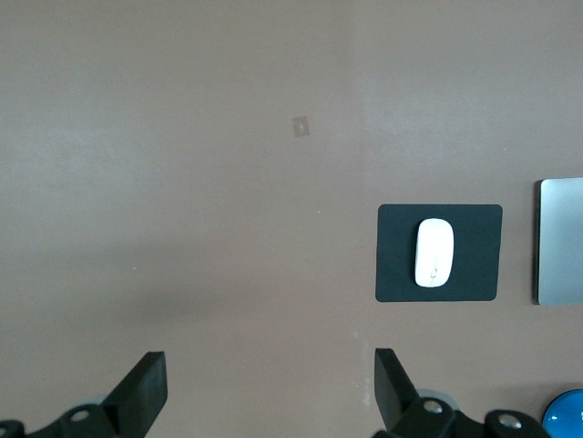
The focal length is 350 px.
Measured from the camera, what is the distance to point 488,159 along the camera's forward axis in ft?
1.851

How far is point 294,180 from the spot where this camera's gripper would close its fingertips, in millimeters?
414

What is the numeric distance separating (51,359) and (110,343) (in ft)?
0.336

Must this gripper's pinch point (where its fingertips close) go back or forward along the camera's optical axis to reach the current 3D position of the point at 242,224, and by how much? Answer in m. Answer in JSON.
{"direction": "forward", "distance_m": 0.399}

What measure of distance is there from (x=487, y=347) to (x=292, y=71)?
1.845 ft

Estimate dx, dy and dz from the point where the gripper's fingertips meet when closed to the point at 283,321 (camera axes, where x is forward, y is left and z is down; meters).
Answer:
(0.422, 0.007, 0.101)

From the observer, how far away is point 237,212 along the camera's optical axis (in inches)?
22.05

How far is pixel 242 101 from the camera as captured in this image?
1.768ft

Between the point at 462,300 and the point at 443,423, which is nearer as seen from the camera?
the point at 443,423

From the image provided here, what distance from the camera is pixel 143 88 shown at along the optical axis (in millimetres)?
531

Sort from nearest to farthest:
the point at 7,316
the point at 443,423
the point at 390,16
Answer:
1. the point at 443,423
2. the point at 390,16
3. the point at 7,316

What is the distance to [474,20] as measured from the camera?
0.536 meters

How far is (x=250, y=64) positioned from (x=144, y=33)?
0.532ft

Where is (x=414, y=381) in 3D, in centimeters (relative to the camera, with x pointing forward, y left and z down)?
(60.8, -20.9, 27.5)

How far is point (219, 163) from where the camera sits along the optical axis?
550 millimetres

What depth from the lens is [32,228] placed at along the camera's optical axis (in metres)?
0.552

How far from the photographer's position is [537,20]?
53.9 centimetres

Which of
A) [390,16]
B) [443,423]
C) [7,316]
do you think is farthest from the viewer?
[7,316]

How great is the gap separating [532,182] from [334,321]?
396 millimetres

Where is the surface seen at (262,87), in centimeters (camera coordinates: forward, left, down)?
(53.7, 4.8, -20.7)

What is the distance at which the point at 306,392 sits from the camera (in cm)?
60.4

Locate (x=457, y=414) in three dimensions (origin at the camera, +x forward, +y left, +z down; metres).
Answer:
(0.105, -0.049, 0.058)

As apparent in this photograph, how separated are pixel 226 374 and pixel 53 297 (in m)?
0.308

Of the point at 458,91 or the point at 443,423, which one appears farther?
the point at 458,91

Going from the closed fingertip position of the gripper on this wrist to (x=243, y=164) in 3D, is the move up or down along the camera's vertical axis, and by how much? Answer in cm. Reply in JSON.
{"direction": "up", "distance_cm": 15.3}

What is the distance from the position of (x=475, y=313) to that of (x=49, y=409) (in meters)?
0.740

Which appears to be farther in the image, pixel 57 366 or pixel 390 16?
pixel 57 366
